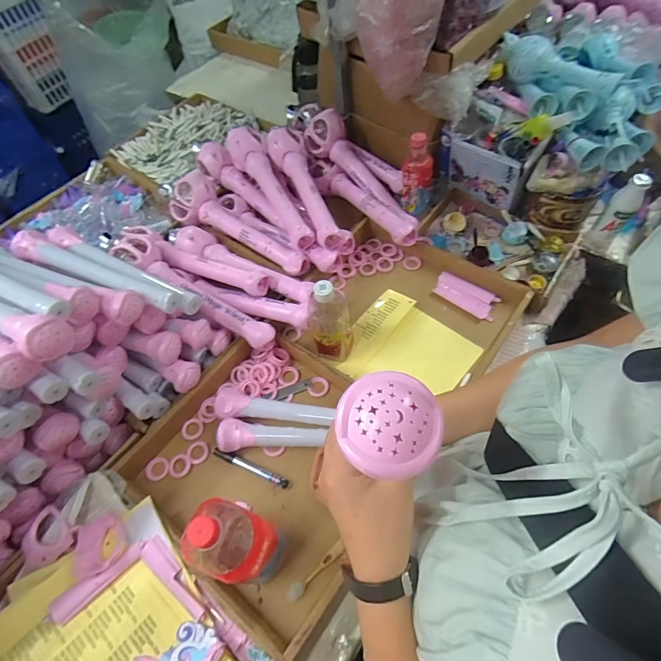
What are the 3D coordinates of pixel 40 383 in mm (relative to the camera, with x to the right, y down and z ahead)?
(-362, 66, 494)

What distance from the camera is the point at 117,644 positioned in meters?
0.500

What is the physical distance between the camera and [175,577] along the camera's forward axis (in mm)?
536

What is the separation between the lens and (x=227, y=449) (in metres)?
0.635

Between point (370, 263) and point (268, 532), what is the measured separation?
22.27 inches

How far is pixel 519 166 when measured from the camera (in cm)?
73.8

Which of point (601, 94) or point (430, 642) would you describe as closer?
point (430, 642)

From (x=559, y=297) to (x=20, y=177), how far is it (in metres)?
2.241

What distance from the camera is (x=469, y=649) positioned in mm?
206

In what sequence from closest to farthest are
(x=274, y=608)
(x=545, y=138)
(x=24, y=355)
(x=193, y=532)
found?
(x=193, y=532), (x=24, y=355), (x=274, y=608), (x=545, y=138)

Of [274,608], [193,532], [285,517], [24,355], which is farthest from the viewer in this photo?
[285,517]

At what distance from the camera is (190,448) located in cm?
66.1

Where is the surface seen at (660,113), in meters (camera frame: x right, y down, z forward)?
(0.647, -0.426, 0.776)

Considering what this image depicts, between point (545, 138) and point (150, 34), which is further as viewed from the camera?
point (150, 34)

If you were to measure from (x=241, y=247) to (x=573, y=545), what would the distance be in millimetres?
771

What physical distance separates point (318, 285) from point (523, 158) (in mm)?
466

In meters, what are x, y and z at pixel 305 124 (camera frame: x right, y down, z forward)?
(-0.056, -0.451, 0.865)

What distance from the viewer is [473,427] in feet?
1.438

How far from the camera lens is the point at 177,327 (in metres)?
0.670

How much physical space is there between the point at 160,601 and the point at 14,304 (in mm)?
430

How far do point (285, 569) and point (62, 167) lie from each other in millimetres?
2200

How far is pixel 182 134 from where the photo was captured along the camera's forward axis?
104.3cm

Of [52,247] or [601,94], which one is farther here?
[601,94]
